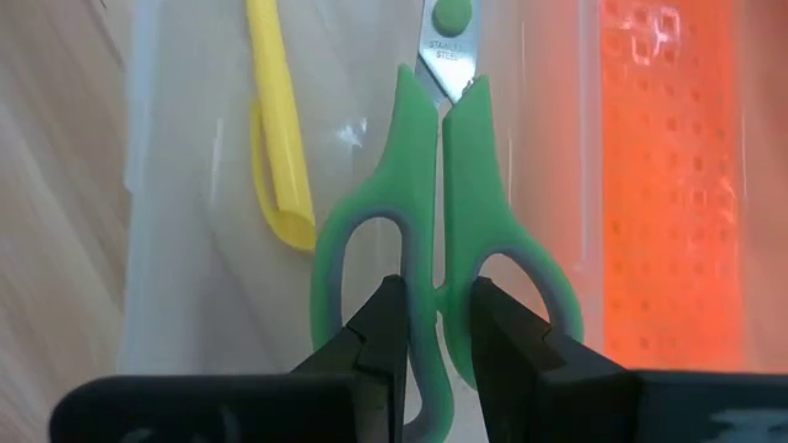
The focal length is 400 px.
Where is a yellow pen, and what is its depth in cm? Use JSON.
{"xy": [276, 135], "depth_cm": 12.8}
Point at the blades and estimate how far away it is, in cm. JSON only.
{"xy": [450, 62], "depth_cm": 10.8}
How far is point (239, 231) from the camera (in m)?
0.13
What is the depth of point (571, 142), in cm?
14.4
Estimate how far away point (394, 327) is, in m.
0.07
